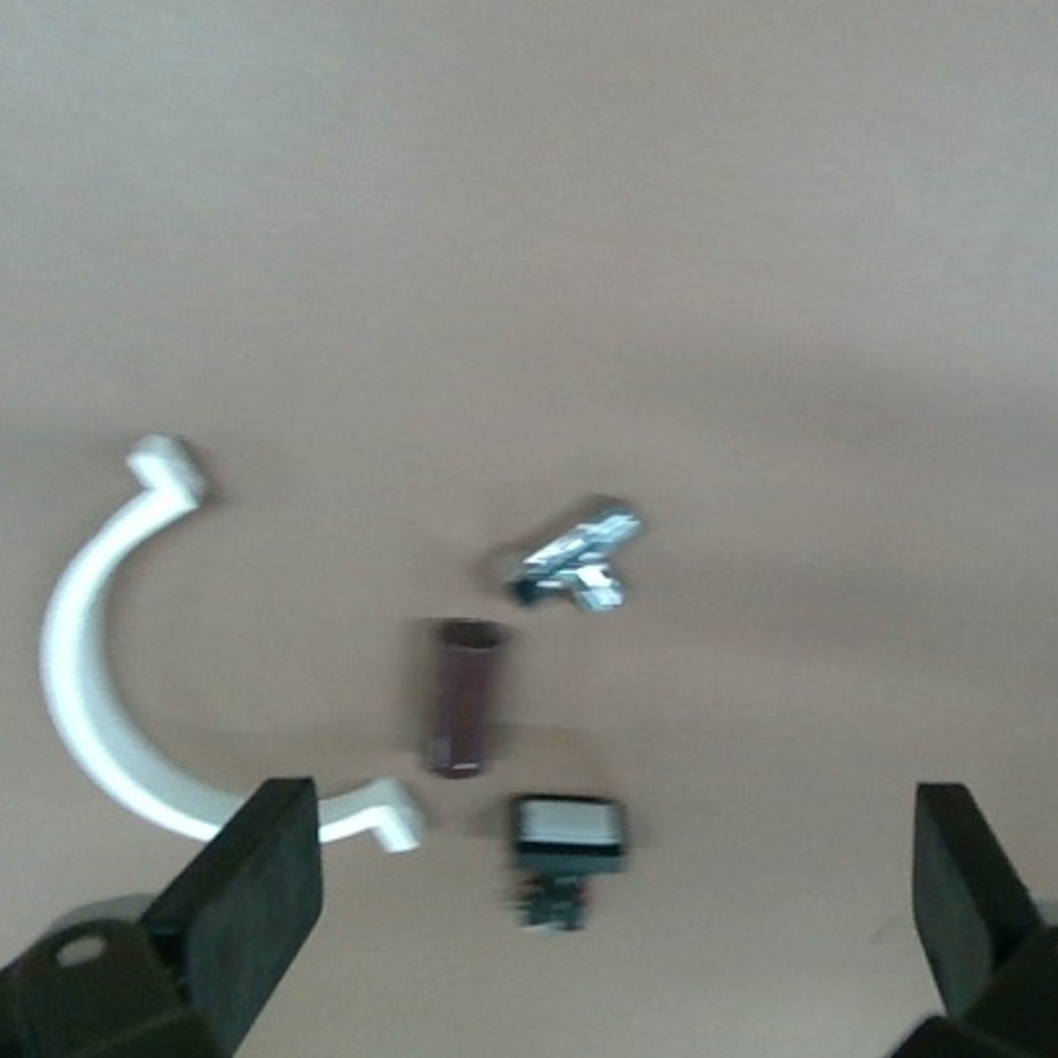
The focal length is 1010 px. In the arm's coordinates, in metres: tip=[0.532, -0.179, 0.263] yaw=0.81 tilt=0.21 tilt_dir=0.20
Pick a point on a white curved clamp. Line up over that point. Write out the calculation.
White curved clamp: pixel (126, 764)
Going straight down, the gripper lands at: (546, 476)
Gap right in the picture ≈ -0.177 m
Gap up in the picture ≈ -0.107 m
Picture right, in the arm's axes = (cos(yaw), sin(yaw)) = (cos(0.81), sin(0.81)) = (0.689, 0.724)
Picture up, in the arm's axes = (-sin(yaw), cos(yaw)) = (-0.724, 0.689)
Move = gap right · picture right + gap up · picture up = -0.177 · (0.689, 0.724) + (-0.107) · (-0.724, 0.689) = (-0.044, -0.202) m
Goal = tip + move = (0.532, -0.179) + (-0.044, -0.202) = (0.488, -0.381) m
Length of the move = √((-0.044)² + (-0.202)²) = 0.207 m
Lined up before moving (within 0.02 m)? 0.207 ≥ 0.02, so no
